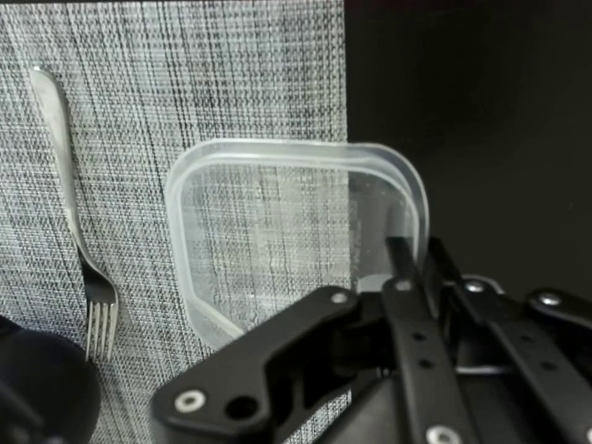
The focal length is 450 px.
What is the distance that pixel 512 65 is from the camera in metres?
0.185

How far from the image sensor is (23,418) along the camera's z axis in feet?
0.852

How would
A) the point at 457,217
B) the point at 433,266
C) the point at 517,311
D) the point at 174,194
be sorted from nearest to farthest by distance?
the point at 517,311 < the point at 433,266 < the point at 457,217 < the point at 174,194

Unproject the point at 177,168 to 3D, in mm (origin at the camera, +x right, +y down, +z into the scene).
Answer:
(-62, -28, 244)

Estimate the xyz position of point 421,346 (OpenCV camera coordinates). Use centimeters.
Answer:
(2.6, 2.6, 9.3)

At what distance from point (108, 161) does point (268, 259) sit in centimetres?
10.2

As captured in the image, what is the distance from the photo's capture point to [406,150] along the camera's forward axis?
212mm

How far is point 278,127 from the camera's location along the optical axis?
221mm

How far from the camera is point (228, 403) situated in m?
0.086

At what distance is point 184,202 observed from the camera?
0.251 m

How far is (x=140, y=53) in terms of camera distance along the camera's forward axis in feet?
0.727

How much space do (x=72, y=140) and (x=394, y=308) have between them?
0.211m

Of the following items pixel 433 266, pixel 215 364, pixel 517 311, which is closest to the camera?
pixel 215 364

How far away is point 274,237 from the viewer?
0.250 m

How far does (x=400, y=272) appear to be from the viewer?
13.8 cm

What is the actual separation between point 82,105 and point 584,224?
257 millimetres

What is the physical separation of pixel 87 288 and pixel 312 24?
0.212 m

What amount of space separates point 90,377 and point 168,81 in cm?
21.0

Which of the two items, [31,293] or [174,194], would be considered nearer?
[174,194]

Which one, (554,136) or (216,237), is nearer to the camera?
(554,136)

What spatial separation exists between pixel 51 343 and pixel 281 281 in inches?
6.33

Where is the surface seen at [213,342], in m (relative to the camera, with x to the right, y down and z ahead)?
(-0.051, 0.076, 0.288)

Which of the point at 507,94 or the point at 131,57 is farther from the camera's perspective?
the point at 131,57
